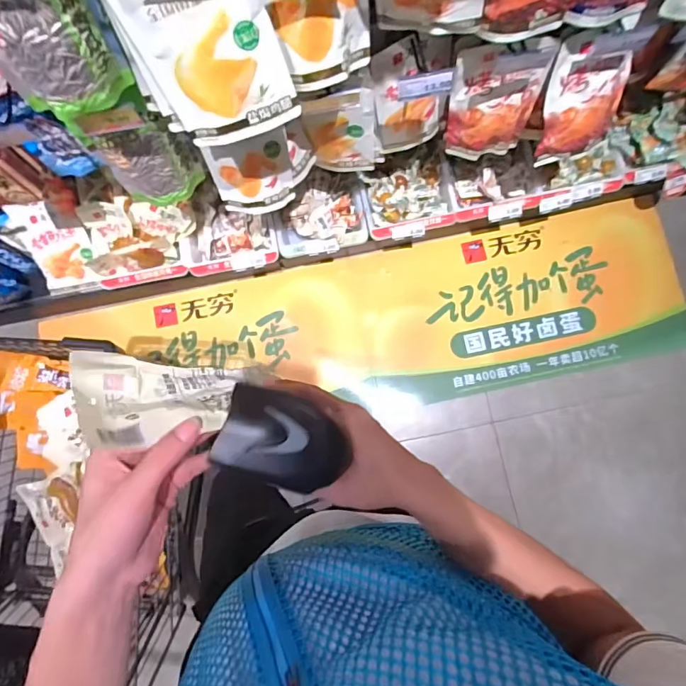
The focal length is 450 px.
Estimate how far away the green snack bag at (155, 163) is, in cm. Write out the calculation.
Opposite edges: (91, 153), (199, 153)
True size ~ 20.2 cm
Apparent size = 199 - 91 = 108 px
Depth = focal length * true size / apparent size = 450 * 20.2 / 108 = 84.2 cm
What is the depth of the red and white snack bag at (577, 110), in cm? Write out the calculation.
Opposite edges: (588, 41), (552, 161)
True size ~ 23.7 cm
Apparent size = sqrt((588 - 552)**2 + (161 - 41)**2) = 125 px
Depth = focal length * true size / apparent size = 450 * 23.7 / 125 = 85.3 cm
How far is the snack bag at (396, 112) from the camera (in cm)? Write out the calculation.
Opposite edges: (399, 41), (415, 147)
True size ~ 21.0 cm
Apparent size = sqrt((415 - 399)**2 + (147 - 41)**2) = 107 px
Depth = focal length * true size / apparent size = 450 * 21.0 / 107 = 88.3 cm
